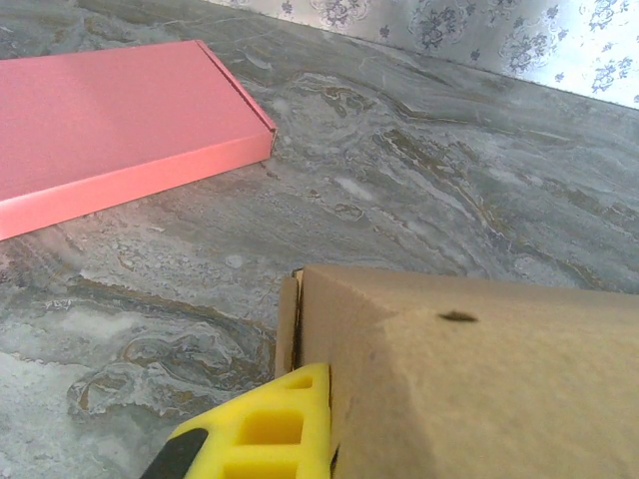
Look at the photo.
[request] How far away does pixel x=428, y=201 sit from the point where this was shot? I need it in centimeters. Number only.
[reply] 31.9
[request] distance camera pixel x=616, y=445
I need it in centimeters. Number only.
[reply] 3.8
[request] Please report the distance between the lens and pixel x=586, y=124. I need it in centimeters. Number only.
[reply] 46.1
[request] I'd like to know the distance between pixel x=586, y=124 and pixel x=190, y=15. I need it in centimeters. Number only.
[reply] 46.8
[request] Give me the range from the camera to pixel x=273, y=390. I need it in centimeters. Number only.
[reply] 7.6
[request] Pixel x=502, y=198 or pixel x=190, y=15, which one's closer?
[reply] pixel x=502, y=198
